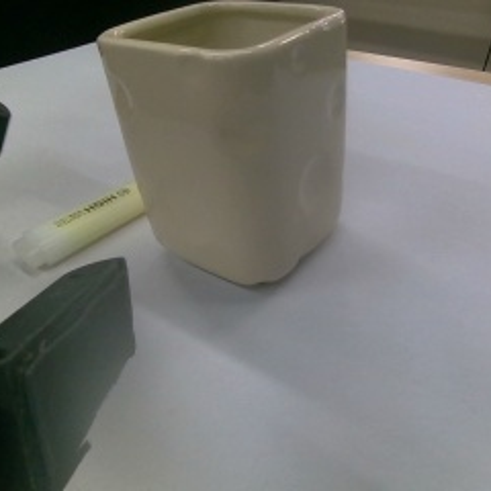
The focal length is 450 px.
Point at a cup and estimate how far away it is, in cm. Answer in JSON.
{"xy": [228, 68], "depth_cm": 14.2}
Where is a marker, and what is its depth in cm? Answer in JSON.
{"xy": [56, 240], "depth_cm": 22.7}
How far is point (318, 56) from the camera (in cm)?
16.8
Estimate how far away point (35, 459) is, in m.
0.06
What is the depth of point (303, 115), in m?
0.17
